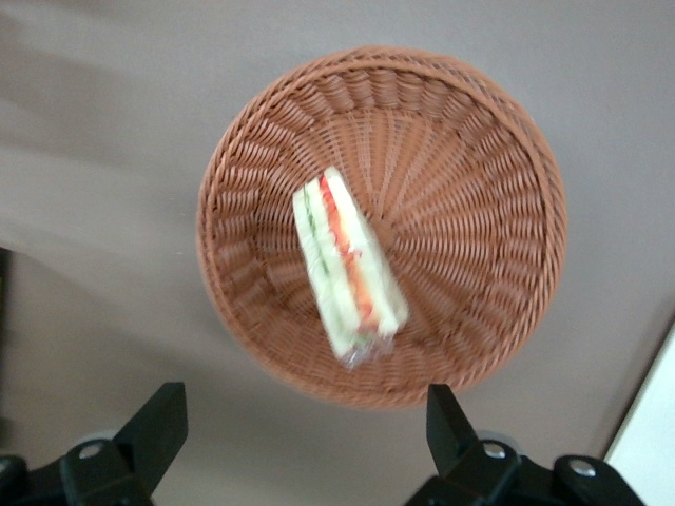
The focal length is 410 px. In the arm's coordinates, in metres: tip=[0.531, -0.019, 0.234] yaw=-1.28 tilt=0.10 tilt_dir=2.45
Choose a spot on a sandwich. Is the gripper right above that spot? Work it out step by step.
Sandwich: at (347, 264)
Going straight down, the gripper lands at: (337, 295)
Offset right in the picture: about 0.007 m
Offset up in the picture: about 0.019 m
Picture right, in the arm's axes = (cos(yaw), sin(yaw)) = (cos(-1.28), sin(-1.28)) = (0.287, -0.958)
Picture up, in the arm's axes = (-sin(yaw), cos(yaw)) = (0.958, 0.287)
Move = offset right * picture right + offset up * picture up = 0.007 * (0.287, -0.958) + 0.019 * (0.958, 0.287) = (0.020, -0.001) m
New position = tip + move = (0.531, -0.019) + (0.020, -0.001) = (0.551, -0.020) m
Distance to move = sqrt(0.020^2 + (-0.001)^2) = 0.02002 m
Lined up (within 0.02 m)? 0.02002 >= 0.02, so no
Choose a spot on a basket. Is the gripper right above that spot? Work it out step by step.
Basket: at (464, 210)
Going straight down, the gripper lands at: (337, 295)
Offset right in the picture: about 0.102 m
Offset up in the picture: about 0.049 m
Picture right, in the arm's axes = (cos(yaw), sin(yaw)) = (cos(-1.28), sin(-1.28)) = (0.287, -0.958)
Picture up, in the arm's axes = (-sin(yaw), cos(yaw)) = (0.958, 0.287)
Move = offset right * picture right + offset up * picture up = 0.102 * (0.287, -0.958) + 0.049 * (0.958, 0.287) = (0.076, -0.084) m
New position = tip + move = (0.531, -0.019) + (0.076, -0.084) = (0.607, -0.103) m
Distance to move = sqrt(0.076^2 + (-0.084)^2) = 0.113 m
Lined up (within 0.02 m)? 0.113 >= 0.02, so no
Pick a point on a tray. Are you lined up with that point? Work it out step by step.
Tray: at (655, 444)
Going straight down, the gripper lands at: (337, 295)
Offset right in the picture: about 0.307 m
Offset up in the picture: about -0.187 m
Picture right, in the arm's axes = (cos(yaw), sin(yaw)) = (cos(-1.28), sin(-1.28)) = (0.287, -0.958)
Picture up, in the arm's axes = (-sin(yaw), cos(yaw)) = (0.958, 0.287)
Move = offset right * picture right + offset up * picture up = 0.307 * (0.287, -0.958) + (-0.187) * (0.958, 0.287) = (-0.091, -0.348) m
New position = tip + move = (0.531, -0.019) + (-0.091, -0.348) = (0.440, -0.367) m
Distance to move = sqrt((-0.091)^2 + (-0.348)^2) = 0.360 m
Lined up (within 0.02 m)? 0.360 >= 0.02, so no
